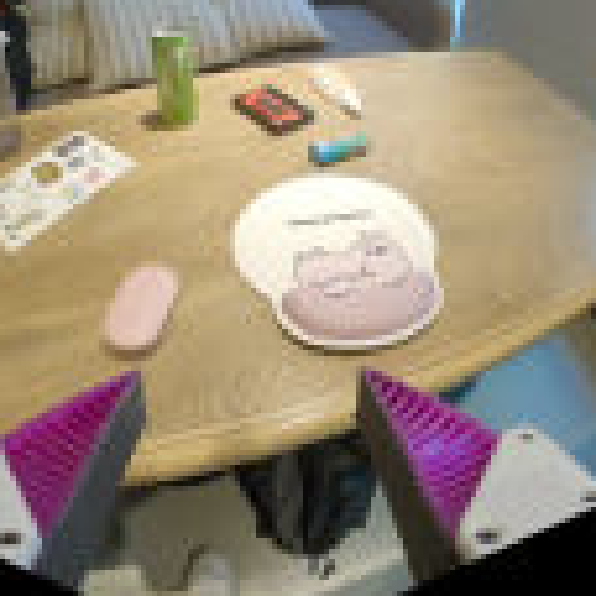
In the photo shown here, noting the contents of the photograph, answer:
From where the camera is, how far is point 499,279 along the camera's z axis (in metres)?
0.479

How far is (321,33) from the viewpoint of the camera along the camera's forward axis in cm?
125.8

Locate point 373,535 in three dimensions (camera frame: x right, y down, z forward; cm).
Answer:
(17.9, 53.6, 90.2)

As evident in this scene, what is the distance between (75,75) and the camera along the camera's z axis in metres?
1.151

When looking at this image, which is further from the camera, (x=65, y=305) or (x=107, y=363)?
(x=65, y=305)

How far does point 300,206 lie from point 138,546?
82.6cm

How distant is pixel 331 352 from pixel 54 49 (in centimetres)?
134.6

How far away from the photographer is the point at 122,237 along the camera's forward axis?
1.614 feet

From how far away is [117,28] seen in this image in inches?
43.89

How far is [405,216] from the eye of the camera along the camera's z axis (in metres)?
0.530

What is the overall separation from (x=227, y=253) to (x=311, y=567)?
2.441 ft

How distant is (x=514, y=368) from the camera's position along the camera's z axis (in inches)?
46.55

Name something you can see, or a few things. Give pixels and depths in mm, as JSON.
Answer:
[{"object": "wooden bench", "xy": [441, 169], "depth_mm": 597}]

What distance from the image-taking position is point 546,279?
48.1 cm

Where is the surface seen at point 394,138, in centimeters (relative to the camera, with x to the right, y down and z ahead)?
(14.7, -22.8, 63.6)

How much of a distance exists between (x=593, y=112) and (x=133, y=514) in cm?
162.6

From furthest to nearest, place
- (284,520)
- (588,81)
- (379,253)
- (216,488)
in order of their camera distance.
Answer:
(588,81)
(216,488)
(284,520)
(379,253)

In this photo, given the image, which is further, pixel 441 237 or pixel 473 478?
pixel 441 237
